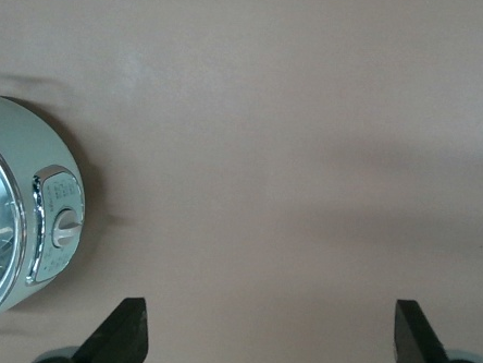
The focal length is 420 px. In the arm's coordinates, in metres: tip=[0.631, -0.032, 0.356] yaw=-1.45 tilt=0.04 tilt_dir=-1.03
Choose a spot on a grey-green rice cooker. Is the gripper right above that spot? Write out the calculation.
Grey-green rice cooker: at (14, 188)
Going straight down, the gripper lands at: (279, 192)
Offset right in the image ≈ -0.240 m
Offset up in the image ≈ 0.027 m
Image right, in the arm's axes = (cos(yaw), sin(yaw)) = (cos(-1.45), sin(-1.45)) = (0.121, -0.993)
Image up, in the arm's axes = (-sin(yaw), cos(yaw)) = (0.993, 0.121)
Move = offset right * image right + offset up * image up = -0.240 * (0.121, -0.993) + 0.027 * (0.993, 0.121) = (-0.002, 0.242) m
Target = tip + move = (0.631, -0.032) + (-0.002, 0.242) = (0.629, 0.210) m
Length of the move = sqrt((-0.002)^2 + 0.242^2) = 0.242 m
Lined up (within 0.02 m)? 0.242 >= 0.02, so no
